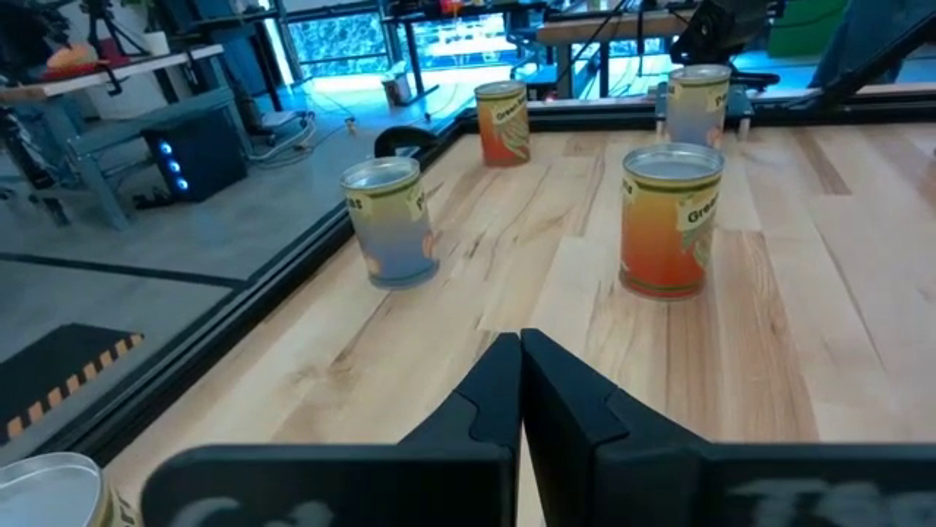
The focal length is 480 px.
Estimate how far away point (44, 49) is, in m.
2.606
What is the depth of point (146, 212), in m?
2.965
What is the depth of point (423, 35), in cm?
419.9
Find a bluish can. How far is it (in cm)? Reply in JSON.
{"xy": [391, 220], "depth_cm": 38.7}
